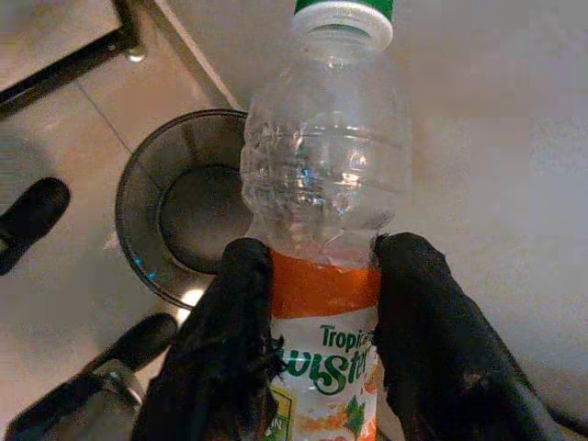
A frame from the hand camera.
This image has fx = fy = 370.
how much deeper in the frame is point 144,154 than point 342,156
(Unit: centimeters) Around 37.0 cm
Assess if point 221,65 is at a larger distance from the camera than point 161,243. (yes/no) No
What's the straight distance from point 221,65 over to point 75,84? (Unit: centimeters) Around 28.0 cm
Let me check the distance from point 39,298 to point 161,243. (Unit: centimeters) Around 21.5 cm
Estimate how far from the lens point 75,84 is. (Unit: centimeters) Around 61.0 cm
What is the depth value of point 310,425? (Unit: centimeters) Around 9.2 cm
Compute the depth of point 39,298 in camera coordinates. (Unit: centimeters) Around 59.6 cm
